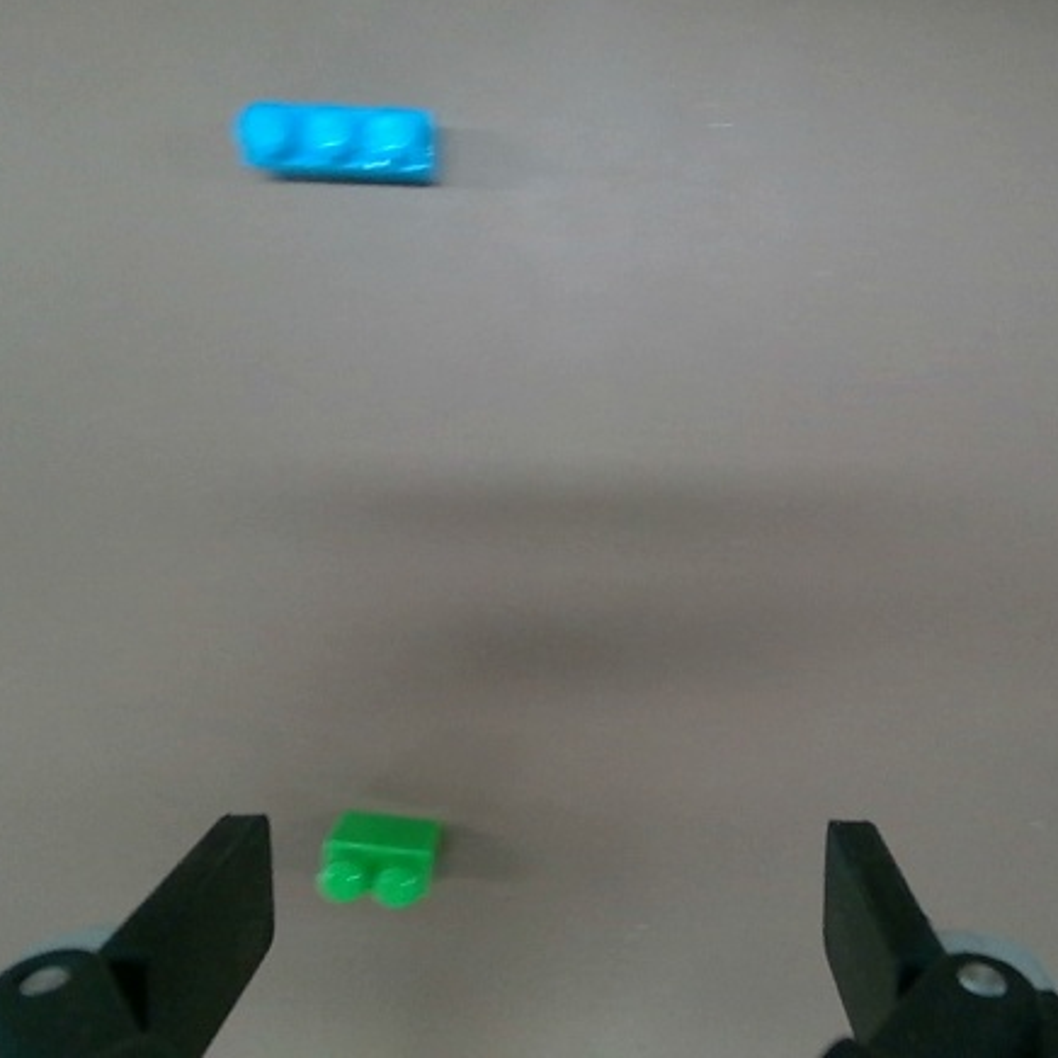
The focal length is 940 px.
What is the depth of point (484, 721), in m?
0.589
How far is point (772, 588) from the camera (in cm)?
57.7
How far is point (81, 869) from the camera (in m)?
0.603
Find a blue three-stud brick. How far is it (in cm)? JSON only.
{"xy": [304, 141], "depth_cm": 49.1}
